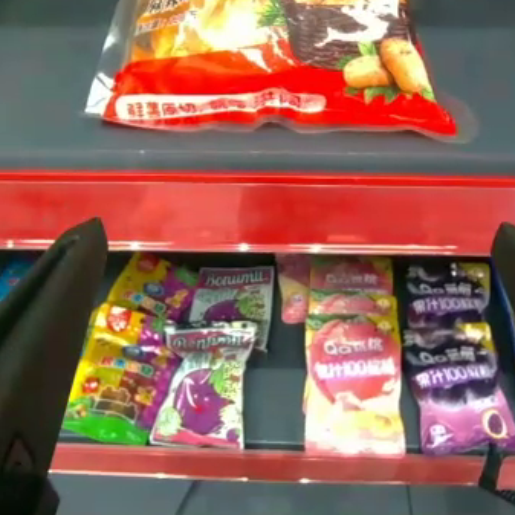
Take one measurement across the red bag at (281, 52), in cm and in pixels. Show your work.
Actual span ≈ 15.9 cm
Edge pixels: (104, 49), (422, 56)
Apparent span = sqrt((422 - 104)^2 + (56 - 49)^2) = 318 px
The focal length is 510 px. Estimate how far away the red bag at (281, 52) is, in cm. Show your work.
Depth = focal length * actual span / apparent span = 510 * 15.9 / 318 = 25.5 cm
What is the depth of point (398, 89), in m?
0.238
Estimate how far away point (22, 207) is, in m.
0.245
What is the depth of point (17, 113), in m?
0.267
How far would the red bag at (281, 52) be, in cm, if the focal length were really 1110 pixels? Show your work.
Depth = focal length * actual span / apparent span = 1110 * 15.9 / 318 = 55.5 cm
